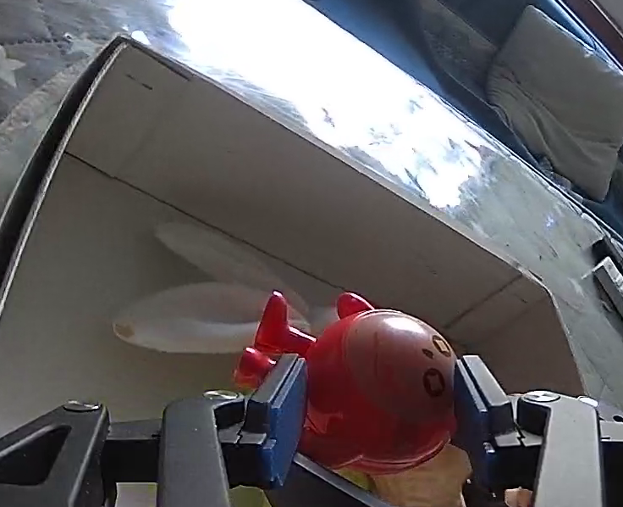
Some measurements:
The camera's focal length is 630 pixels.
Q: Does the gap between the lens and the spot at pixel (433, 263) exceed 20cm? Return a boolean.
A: True
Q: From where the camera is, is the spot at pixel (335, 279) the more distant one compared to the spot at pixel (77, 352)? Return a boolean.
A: True
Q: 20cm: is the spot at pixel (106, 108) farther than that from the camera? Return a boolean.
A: True
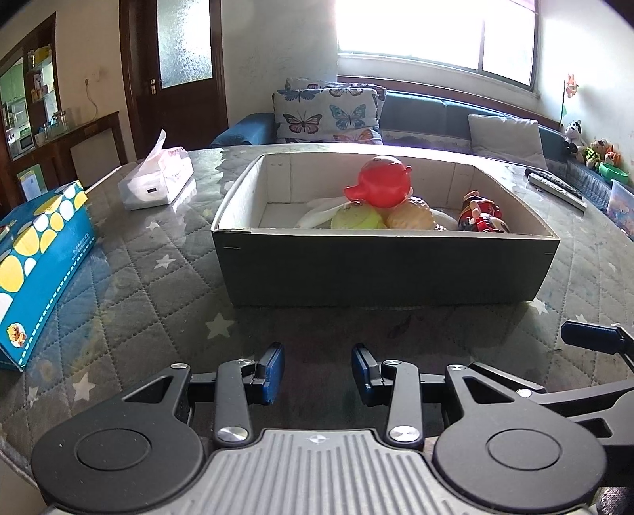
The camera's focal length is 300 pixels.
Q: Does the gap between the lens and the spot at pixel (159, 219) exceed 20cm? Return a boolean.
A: True
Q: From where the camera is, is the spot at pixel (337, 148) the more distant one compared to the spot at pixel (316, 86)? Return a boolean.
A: False
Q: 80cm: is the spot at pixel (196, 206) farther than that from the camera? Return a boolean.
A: False
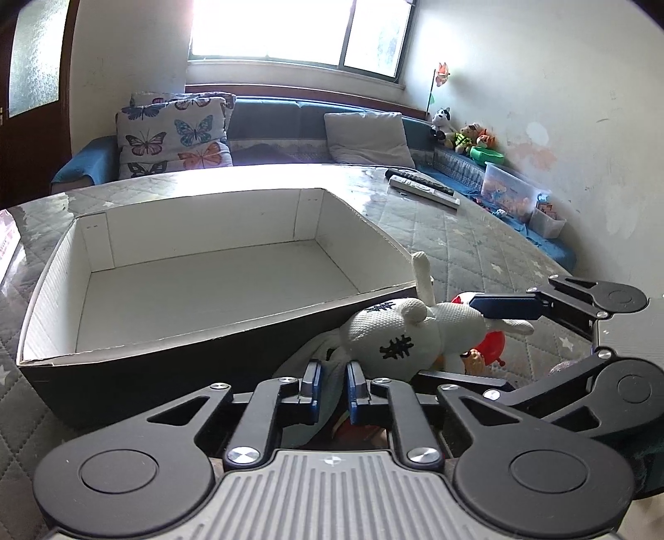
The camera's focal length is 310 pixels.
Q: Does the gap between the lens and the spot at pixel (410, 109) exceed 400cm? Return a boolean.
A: False
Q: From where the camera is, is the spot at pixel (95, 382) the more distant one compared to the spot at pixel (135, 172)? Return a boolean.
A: False
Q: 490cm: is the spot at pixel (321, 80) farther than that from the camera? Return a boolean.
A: False
